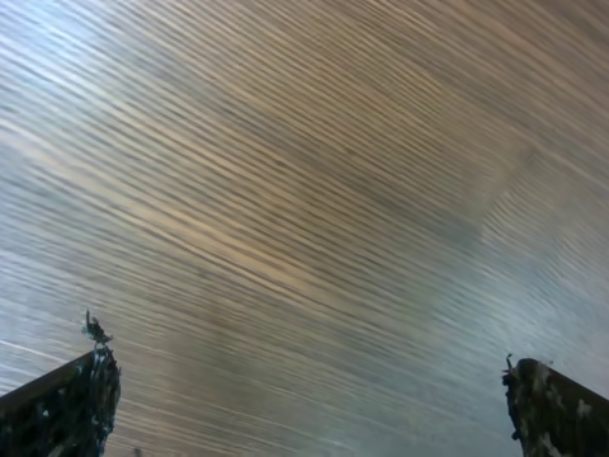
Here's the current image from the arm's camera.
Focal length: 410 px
- Is the camera more than 10 cm away from the surface at (302, 339)? True or false?
= True
- Checking: how far is the surface at (15, 323) from the surface at (462, 126)? In cm, please.
= 17.8
- Give me the depth of the surface at (15, 323). In cm, please.
= 14.6
- what's the real distance the surface at (100, 342) to the surface at (302, 339)
In cm, please.
= 7.5
- What's the depth of the surface at (372, 168) in this frame? In cm, please.
= 15.5
